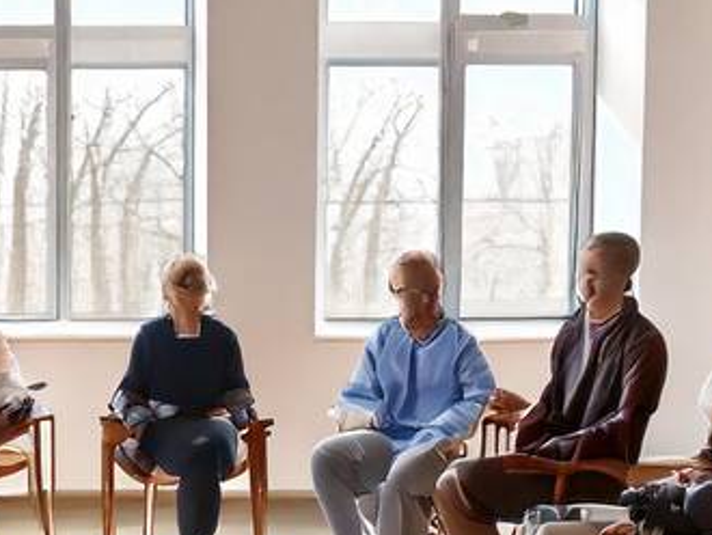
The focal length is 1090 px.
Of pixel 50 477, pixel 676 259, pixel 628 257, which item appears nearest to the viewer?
pixel 628 257

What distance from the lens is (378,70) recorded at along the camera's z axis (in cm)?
637

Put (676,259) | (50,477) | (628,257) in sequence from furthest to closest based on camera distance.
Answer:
(676,259)
(50,477)
(628,257)

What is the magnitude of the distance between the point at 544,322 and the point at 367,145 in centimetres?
144

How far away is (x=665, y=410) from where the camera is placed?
598 cm

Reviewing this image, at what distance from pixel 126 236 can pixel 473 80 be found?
2.16 meters

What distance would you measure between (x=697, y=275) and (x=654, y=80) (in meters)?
1.01

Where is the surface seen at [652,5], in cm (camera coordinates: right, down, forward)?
(145, -131, 591)

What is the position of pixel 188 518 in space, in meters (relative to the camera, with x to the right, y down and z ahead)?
(-0.65, 0.98, 4.19)

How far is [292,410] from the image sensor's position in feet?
18.6

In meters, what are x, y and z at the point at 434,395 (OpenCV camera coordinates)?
(0.28, 0.49, 4.23)

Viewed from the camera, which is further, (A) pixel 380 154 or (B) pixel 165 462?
(A) pixel 380 154

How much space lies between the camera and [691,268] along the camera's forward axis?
595cm

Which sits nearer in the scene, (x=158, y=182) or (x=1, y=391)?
(x=1, y=391)

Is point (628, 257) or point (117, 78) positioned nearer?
point (628, 257)

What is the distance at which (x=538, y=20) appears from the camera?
647cm

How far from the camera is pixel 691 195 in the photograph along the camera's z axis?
5938 millimetres

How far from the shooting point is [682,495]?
2.58 m

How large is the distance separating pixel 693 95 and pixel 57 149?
3378 mm

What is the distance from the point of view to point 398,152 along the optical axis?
20.9ft

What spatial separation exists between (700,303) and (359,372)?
2308 mm

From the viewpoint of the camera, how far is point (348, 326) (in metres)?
6.25

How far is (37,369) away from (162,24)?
2114 millimetres
